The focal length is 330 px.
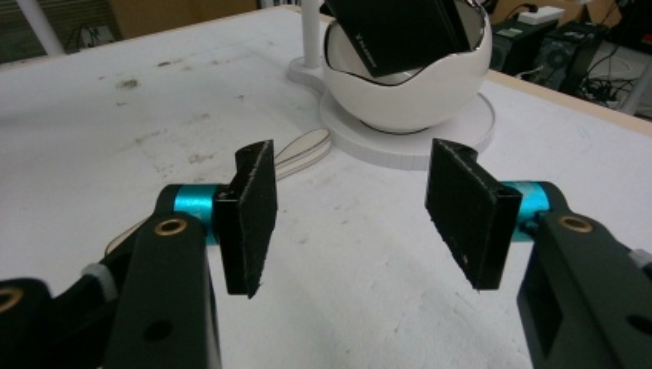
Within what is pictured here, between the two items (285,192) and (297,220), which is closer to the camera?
(297,220)

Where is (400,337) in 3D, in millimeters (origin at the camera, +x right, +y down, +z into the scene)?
(39, 78, 171)

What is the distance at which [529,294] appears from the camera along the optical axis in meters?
0.08

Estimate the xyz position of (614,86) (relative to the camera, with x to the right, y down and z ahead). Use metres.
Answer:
(1.413, -0.480, 1.617)

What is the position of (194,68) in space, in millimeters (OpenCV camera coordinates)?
(-177, -159, 452)

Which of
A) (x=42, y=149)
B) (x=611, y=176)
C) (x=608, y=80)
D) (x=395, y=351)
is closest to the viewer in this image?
(x=395, y=351)

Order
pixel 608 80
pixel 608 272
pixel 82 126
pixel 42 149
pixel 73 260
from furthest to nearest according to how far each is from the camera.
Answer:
pixel 608 80
pixel 82 126
pixel 42 149
pixel 73 260
pixel 608 272

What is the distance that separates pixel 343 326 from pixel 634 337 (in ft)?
0.47

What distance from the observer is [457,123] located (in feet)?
0.98

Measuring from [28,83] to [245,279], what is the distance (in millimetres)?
524

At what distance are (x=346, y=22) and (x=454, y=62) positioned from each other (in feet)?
0.28

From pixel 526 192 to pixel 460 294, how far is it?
0.12 meters

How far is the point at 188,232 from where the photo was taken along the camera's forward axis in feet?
0.24

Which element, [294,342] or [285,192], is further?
[285,192]

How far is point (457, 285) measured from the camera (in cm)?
19.3

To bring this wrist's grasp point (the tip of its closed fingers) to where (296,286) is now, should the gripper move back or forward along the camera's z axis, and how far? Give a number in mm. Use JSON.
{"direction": "forward", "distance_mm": 83}

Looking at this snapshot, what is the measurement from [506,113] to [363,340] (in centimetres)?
27.7

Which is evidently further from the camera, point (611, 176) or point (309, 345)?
point (611, 176)

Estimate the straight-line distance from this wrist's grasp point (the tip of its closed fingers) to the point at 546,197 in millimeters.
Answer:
55

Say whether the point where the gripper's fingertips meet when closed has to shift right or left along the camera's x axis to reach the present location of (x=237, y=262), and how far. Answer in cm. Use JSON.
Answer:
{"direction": "left", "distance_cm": 3.1}

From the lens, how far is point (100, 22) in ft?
7.43

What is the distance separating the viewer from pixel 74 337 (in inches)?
2.30

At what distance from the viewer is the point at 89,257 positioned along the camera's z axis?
0.22m

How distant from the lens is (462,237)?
0.309 ft

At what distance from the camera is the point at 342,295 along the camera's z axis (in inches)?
7.49

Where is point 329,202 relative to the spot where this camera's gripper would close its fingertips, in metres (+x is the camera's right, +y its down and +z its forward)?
(-0.005, 0.004, 0.135)

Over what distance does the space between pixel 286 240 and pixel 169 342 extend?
0.17 m
